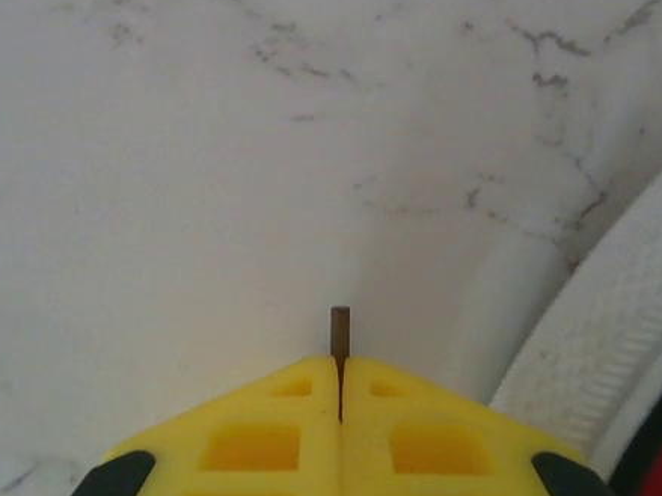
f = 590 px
Along the viewing direction, how far away is point (356, 113) in cm? Return JSON.
Answer:
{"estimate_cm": 9.1}
Along the viewing direction, how far away is point (343, 103) in cm? Return JSON.
Answer:
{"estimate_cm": 9.1}
Along the viewing direction, how far away is point (76, 2) in cm? Return JSON.
Answer:
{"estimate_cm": 8.0}
Along the viewing direction, how far away is point (334, 237) in cm? Return JSON.
Answer:
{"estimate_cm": 9.3}
Along the viewing direction, how far away is point (273, 368) in cm? Return JSON.
Answer:
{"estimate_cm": 9.3}
Along the viewing direction, how far away is point (504, 362) in cm? Return JSON.
Answer:
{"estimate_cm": 10.3}
From where this photo was taken, how far away is point (466, 58) in cm? Return JSON.
Answer:
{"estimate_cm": 9.5}
